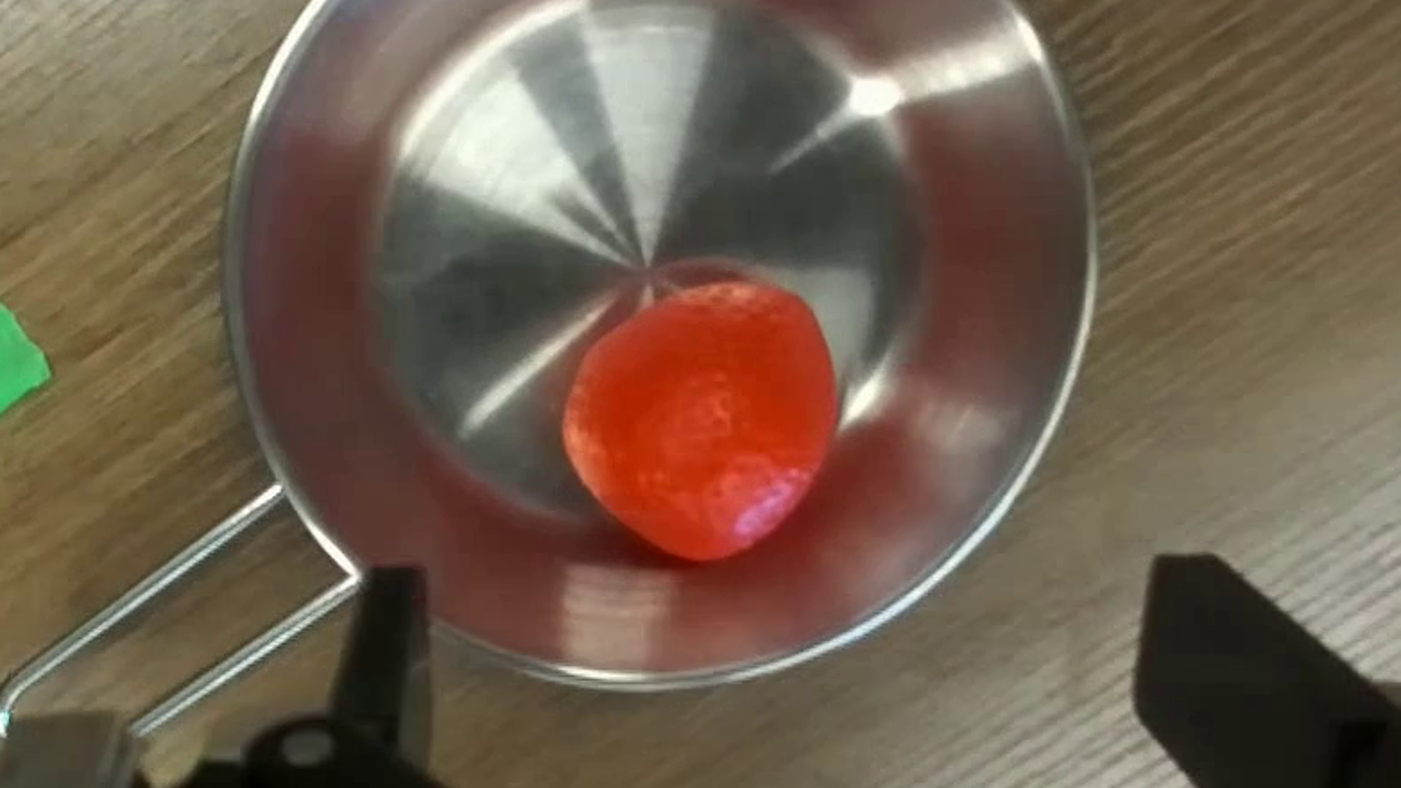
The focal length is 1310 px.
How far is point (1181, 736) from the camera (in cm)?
15.3
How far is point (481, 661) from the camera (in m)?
0.262
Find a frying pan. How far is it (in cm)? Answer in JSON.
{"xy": [645, 145], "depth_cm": 23.2}
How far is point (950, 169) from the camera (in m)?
0.228
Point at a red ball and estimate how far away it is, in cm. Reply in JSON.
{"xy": [708, 423], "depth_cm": 23.3}
